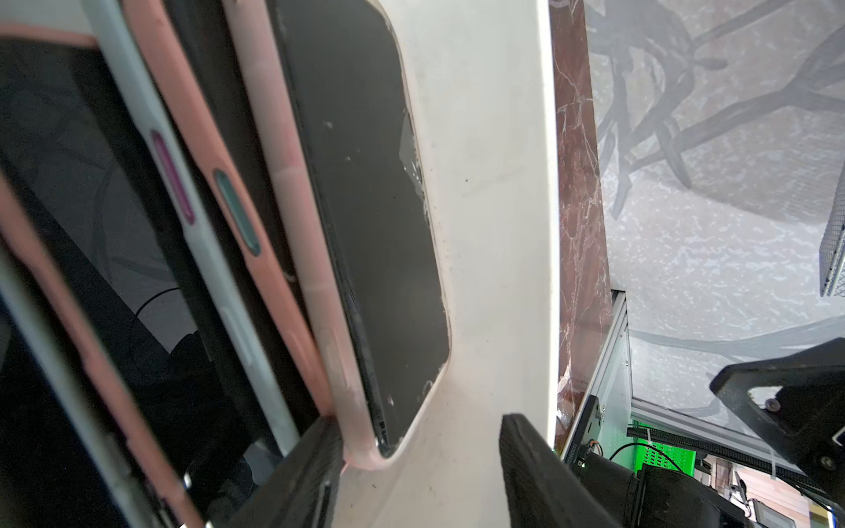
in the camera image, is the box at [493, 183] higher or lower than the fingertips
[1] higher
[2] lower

1

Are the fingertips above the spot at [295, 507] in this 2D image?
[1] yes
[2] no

1

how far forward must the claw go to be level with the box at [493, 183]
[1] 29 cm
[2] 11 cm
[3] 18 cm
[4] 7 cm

4

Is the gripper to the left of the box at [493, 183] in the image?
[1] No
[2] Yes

2

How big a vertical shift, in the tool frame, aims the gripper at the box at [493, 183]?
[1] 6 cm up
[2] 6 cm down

1

